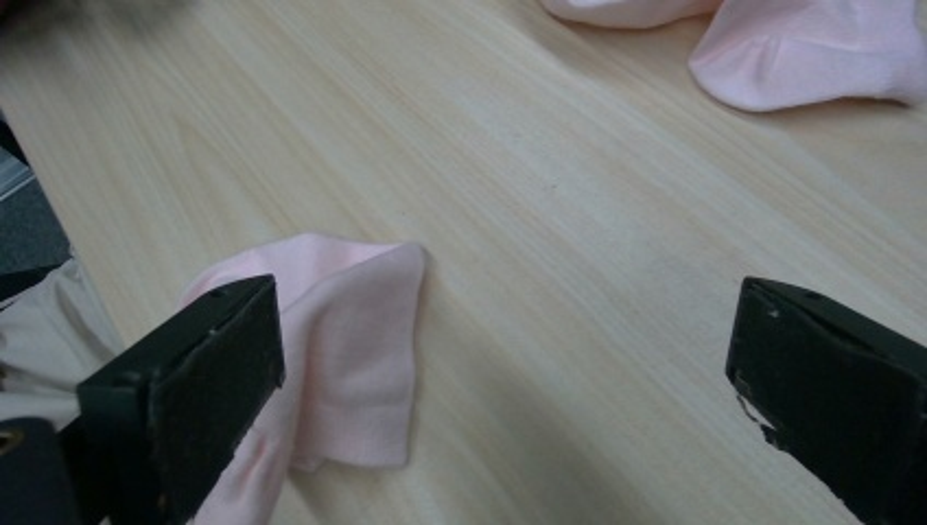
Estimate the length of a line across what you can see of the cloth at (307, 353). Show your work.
Physical size ~ 7.9 cm
Edge pixels: (301, 237), (313, 466)
Size in the image = sqrt((313 - 301)**2 + (466 - 237)**2) = 229 px
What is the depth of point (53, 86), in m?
0.24
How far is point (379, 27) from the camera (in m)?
0.22
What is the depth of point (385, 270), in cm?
15.8
